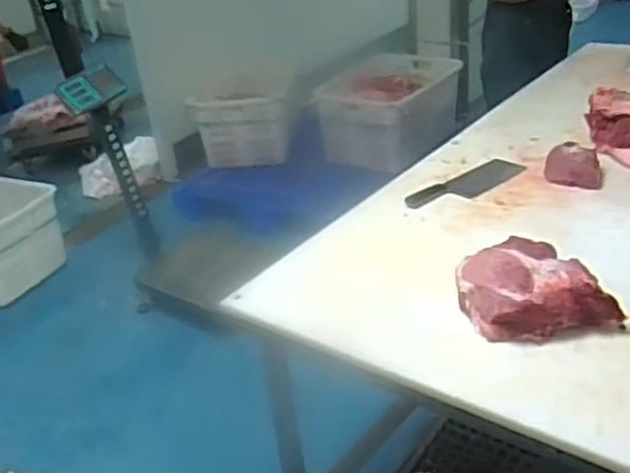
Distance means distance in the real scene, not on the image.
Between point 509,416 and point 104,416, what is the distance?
1.325m

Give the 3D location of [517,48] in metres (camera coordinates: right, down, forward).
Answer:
(0.661, -0.613, 2.346)

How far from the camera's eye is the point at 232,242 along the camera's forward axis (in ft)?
9.605

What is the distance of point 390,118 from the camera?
282.7 centimetres

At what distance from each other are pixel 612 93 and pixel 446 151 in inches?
15.42

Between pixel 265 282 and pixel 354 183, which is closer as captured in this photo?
pixel 265 282

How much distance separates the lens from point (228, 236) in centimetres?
295.9

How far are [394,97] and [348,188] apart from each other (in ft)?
1.335

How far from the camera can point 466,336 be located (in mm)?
1182

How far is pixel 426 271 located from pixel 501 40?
1.332 metres

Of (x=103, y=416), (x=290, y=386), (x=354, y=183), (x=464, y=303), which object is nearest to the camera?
(x=464, y=303)

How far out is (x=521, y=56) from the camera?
2.347m

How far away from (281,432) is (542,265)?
2.345 feet

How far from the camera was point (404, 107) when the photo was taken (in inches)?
110.11

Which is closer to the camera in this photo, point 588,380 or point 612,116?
point 588,380

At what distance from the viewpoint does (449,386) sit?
1107 millimetres

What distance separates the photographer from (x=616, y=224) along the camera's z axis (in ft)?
4.644

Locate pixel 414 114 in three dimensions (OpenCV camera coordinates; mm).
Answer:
(394, -483, 2845)

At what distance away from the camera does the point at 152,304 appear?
111.64 inches

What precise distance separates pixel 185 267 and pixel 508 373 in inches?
77.53

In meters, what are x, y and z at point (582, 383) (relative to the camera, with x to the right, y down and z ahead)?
(0.405, 0.222, 1.088)

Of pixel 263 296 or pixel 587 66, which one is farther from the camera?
pixel 587 66

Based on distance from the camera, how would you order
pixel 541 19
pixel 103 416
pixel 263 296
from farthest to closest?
1. pixel 541 19
2. pixel 103 416
3. pixel 263 296
